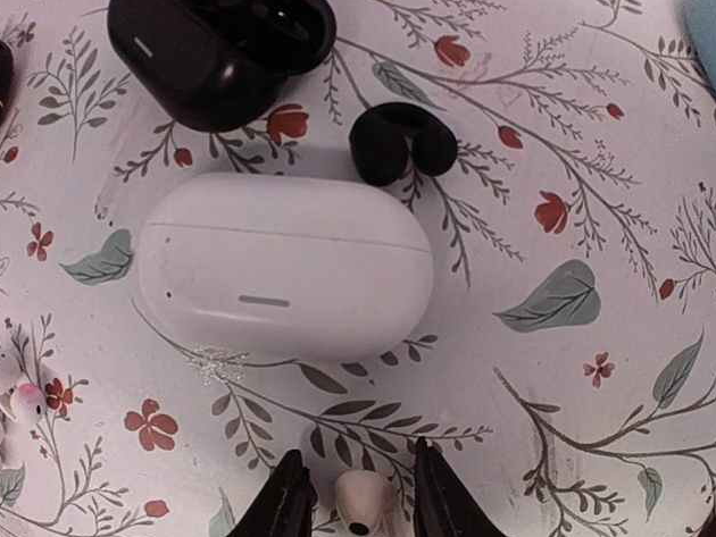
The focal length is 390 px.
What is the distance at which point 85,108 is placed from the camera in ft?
0.32

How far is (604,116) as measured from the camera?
101 mm

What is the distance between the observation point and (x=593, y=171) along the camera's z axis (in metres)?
0.10

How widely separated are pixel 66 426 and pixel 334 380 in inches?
3.55

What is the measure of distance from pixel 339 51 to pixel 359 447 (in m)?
0.11

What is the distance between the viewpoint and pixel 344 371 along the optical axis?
9.6 cm

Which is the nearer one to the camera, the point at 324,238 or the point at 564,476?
the point at 324,238

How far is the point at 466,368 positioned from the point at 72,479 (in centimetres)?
13.2

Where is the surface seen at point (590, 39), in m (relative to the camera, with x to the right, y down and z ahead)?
(0.082, -0.080, 0.102)

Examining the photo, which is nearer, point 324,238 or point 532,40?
point 324,238

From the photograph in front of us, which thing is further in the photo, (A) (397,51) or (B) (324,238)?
(A) (397,51)

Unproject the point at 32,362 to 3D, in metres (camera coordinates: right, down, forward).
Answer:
(-0.106, 0.031, 0.093)

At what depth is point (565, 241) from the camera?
0.326ft

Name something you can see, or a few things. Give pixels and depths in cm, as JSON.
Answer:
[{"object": "black rounded earpiece", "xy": [401, 139], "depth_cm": 8.8}, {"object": "small white glossy earbud", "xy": [360, 504], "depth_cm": 8.3}, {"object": "closed white pebble-shaped case", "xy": [285, 263], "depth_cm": 7.4}, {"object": "floral-patterned desk", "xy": [538, 371], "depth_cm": 9.8}]

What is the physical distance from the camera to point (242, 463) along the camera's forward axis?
0.310ft

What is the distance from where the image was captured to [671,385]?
9.9cm

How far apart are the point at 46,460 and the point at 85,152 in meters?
0.10

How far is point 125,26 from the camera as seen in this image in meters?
0.08
